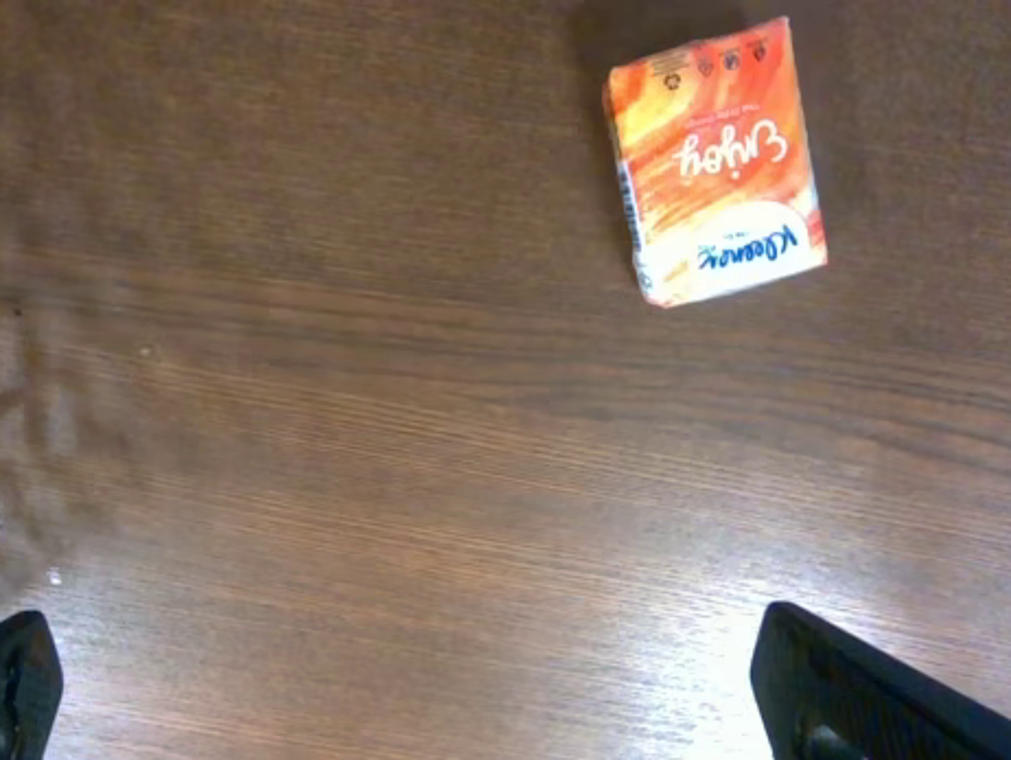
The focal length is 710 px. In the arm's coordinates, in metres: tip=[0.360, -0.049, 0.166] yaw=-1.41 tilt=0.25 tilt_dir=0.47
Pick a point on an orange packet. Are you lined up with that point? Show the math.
Orange packet: pixel (703, 106)
Where the gripper would land: (446, 384)
Gap right in the image ≈ 0.076 m
Gap up in the image ≈ 0.093 m
Image right, in the arm's axes = (cos(yaw), sin(yaw)) = (cos(-1.41), sin(-1.41)) = (0.160, -0.987)
Image up, in the arm's axes = (-sin(yaw), cos(yaw)) = (0.987, 0.160)
Move = gap right * image right + gap up * image up = 0.076 * (0.160, -0.987) + 0.093 * (0.987, 0.160) = (0.104, -0.060) m
New position = tip + move = (0.360, -0.049) + (0.104, -0.060) = (0.464, -0.109) m
Length of the move = sqrt(0.104^2 + (-0.060)^2) = 0.120 m
Lined up (within 0.02 m)? 0.120 >= 0.02, so no
